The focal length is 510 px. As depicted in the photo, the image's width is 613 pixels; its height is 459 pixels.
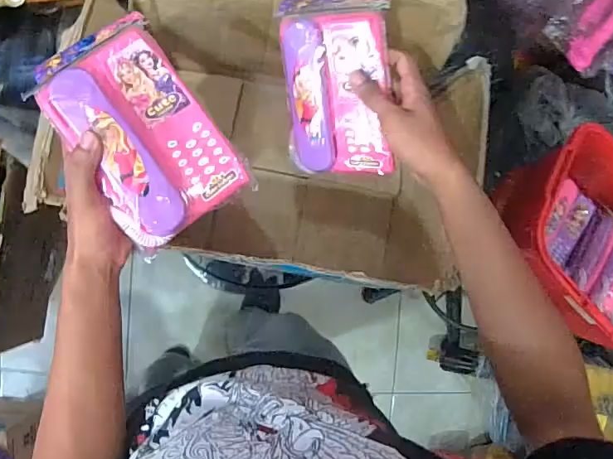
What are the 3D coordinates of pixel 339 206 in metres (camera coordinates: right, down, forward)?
(0.049, -0.035, 0.768)

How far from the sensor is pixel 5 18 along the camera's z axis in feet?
2.928

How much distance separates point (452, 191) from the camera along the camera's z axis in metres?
0.449

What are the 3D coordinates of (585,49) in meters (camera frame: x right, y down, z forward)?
(0.522, -0.332, 0.793)

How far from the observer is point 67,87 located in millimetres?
350

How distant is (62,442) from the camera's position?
1.161 feet

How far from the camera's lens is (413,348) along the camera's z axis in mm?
1502

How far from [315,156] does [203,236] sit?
0.275m

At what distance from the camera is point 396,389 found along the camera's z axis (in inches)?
58.61

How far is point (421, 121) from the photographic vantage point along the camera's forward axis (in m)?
0.457

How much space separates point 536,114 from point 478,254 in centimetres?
69.8

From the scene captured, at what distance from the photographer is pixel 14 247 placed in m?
0.632

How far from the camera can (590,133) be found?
0.801 meters

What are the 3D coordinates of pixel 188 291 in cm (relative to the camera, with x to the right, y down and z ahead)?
(-36.7, 19.5, 156.4)
